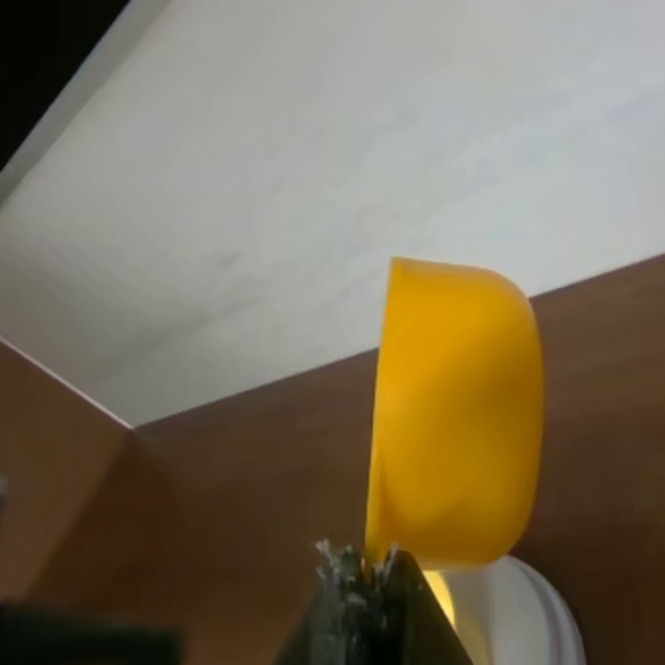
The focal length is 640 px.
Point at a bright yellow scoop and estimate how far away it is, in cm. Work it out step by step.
Pixel: (458, 403)
Opposite edges: (446, 565), (470, 270)
Span in the image = √((470 − 446)² + (565 − 270)²) = 296 px
Physical span ≈ 5.3 cm
Depth = focal length × physical span / span in the image = 640 × 5.3 / 296 = 11.5 cm
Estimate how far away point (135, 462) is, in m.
0.97
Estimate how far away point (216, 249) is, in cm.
67.0
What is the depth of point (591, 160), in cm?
46.2
